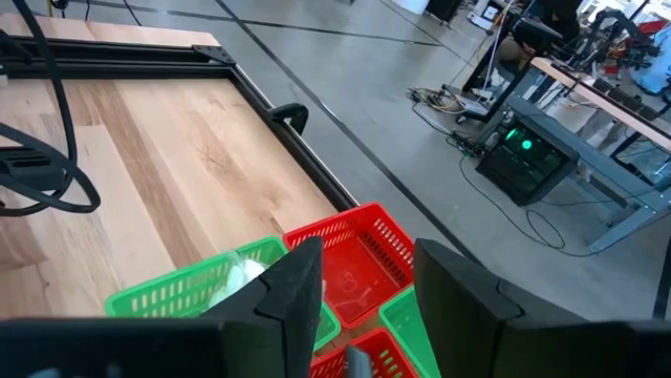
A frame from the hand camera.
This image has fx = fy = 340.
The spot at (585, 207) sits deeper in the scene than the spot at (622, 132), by 0.6 m.
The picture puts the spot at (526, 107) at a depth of 2.7 m.
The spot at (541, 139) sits 2.5 m from the camera.
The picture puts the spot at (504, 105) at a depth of 2.9 m.
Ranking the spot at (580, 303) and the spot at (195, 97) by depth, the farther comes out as the spot at (580, 303).
